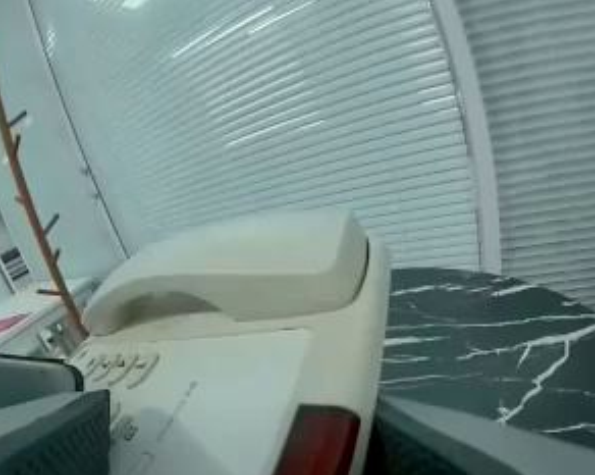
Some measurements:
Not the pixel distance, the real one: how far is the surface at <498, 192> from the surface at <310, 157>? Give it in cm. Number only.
37.1
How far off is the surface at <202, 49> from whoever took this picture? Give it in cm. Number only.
63.7
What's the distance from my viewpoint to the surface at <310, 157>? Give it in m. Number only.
0.661
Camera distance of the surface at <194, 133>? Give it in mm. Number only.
732
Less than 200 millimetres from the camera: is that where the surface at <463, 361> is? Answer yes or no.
No.
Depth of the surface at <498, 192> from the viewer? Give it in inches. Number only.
21.0
